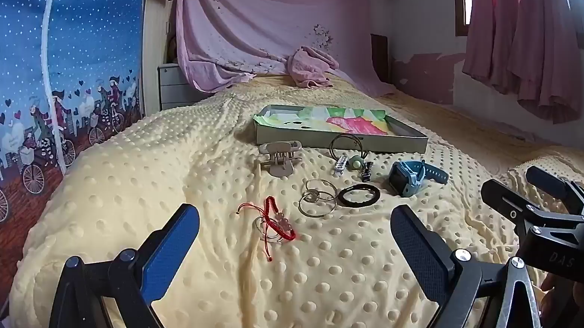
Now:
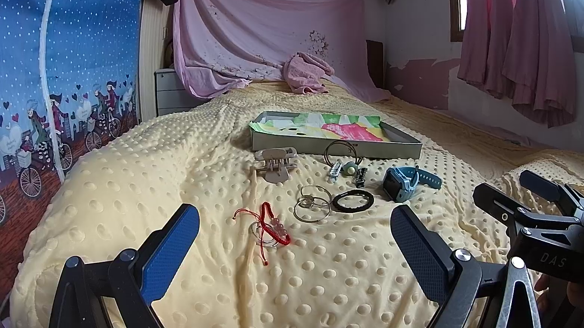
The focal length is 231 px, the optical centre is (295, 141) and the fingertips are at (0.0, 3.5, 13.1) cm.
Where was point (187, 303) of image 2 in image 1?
[190, 300]
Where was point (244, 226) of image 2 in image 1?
[248, 221]
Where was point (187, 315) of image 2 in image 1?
[189, 313]
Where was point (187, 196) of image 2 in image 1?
[190, 190]
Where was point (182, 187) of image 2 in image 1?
[184, 181]
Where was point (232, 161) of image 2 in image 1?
[236, 155]
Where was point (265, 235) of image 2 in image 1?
[269, 230]
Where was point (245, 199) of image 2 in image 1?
[249, 193]
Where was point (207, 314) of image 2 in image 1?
[210, 311]
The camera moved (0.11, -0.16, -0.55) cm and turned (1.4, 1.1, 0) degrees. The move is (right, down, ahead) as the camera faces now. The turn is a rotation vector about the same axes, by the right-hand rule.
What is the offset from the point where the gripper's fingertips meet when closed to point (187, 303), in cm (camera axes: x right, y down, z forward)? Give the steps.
Same point in image 1: (190, 300)
Lens distortion: too large to triangulate
Estimated depth ≈ 13.1 cm
Right of the camera ≈ -8.3 cm
Down from the camera ≈ 12.6 cm
From the fingertips = (right, down, depth) - fingertips = (-8.3, 12.6, 13.1) - (0.0, 3.5, 13.1) = (-8.3, 9.1, 0.0) cm
Between the fingers? no
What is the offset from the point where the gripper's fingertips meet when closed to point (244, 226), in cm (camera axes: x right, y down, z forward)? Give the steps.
Same point in image 1: (248, 221)
Lens distortion: small
With the camera's turn undone = (248, 221) rotated by (-1.4, -1.1, 0) degrees = (243, 228)
Parallax in y = 228 - 226 = 2 px, too small to triangulate
Estimated depth ≈ 23.0 cm
Right of the camera ≈ -5.4 cm
Down from the camera ≈ 9.1 cm
From the fingertips = (right, down, depth) - fingertips = (-5.4, 9.1, 23.0) - (0.0, 3.5, 13.1) = (-5.4, 5.6, 9.9) cm
Between the fingers? no
